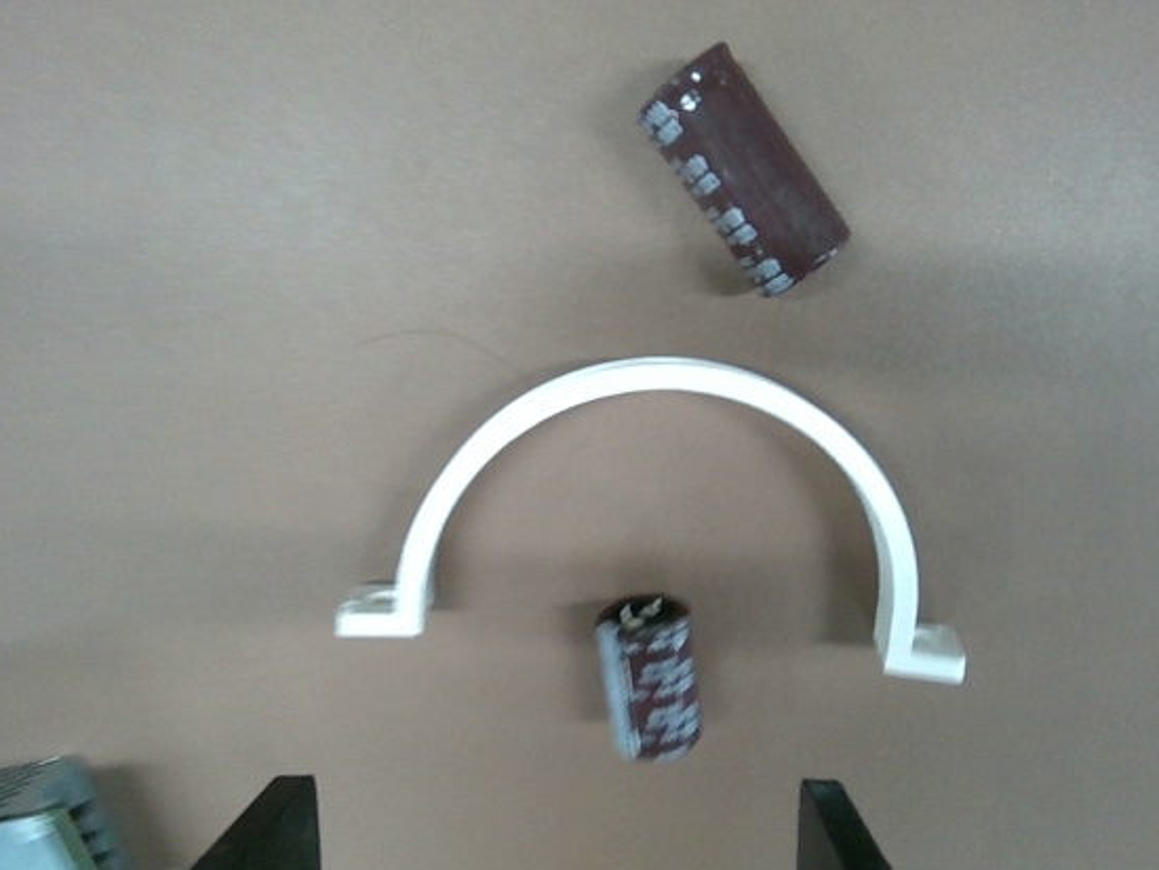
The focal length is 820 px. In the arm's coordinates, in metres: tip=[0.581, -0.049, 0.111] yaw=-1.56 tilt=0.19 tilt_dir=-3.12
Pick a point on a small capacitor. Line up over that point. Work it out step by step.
Small capacitor: at (650, 675)
Where the gripper would land: (577, 604)
Gap right in the picture ~ 0.023 m
Gap up in the picture ~ -0.014 m
Picture right, in the arm's axes = (cos(yaw), sin(yaw)) = (cos(-1.56), sin(-1.56)) = (0.011, -1.000)
Picture up, in the arm's axes = (-sin(yaw), cos(yaw)) = (1.000, 0.011)
Move = gap right * picture right + gap up * picture up = 0.023 * (0.011, -1.000) + (-0.014) * (1.000, 0.011) = (-0.014, -0.023) m
Target = tip + move = (0.581, -0.049) + (-0.014, -0.023) = (0.567, -0.072) m
Length of the move = sqrt((-0.014)**2 + (-0.023)**2) = 0.027 m
Lined up before moving (within 0.02 m)? 0.027 >= 0.02, so no
